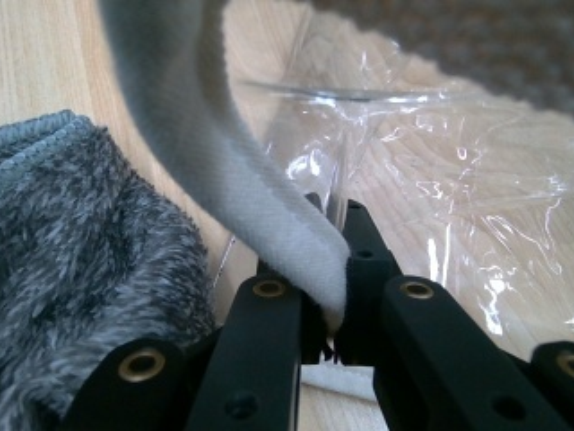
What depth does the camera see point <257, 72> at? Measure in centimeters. 20.7 cm
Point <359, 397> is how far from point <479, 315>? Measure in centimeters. 7.1 cm
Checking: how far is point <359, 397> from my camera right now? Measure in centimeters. 14.6 cm
